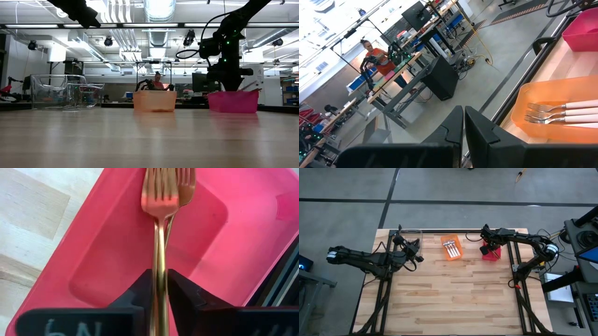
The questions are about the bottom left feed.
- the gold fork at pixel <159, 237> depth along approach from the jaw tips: 2 cm
